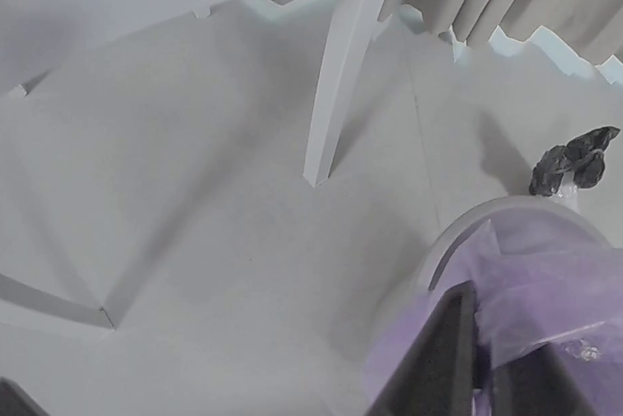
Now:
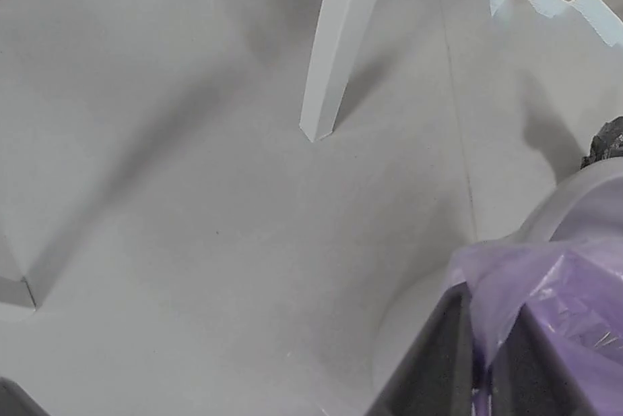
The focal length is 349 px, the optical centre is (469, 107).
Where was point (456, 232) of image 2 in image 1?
[427, 247]
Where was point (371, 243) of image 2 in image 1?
[362, 259]
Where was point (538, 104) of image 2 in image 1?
[495, 138]
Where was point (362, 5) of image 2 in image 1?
[340, 103]
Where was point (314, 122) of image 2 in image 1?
[315, 169]
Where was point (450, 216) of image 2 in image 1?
[422, 235]
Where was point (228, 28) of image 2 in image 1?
[239, 100]
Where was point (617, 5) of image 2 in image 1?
[571, 38]
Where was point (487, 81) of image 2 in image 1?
[451, 122]
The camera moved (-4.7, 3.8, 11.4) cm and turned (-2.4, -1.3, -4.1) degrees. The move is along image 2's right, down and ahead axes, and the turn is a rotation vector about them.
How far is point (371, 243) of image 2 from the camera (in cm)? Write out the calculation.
In image 1: (362, 259)
Lens distortion: too large to triangulate
Estimated depth: about 31.8 cm
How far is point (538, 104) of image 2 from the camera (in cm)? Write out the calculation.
In image 1: (495, 138)
Lens distortion: small
Corrected for the turn = (495, 138) rotated by (2.4, 1.3, 4.1) degrees = (501, 125)
Shift in x = 501 - 538 = -37 px
Pixels from centre = 501 - 469 = 32 px
Depth = (focal length * move right - pixels from centre * move ahead) / shift = (349 * (-4.7) - 32 * 11.4) / (-37) = (-1640.3 - 364.8) / (-37) = -2005.1 / (-37) = 54.2 cm
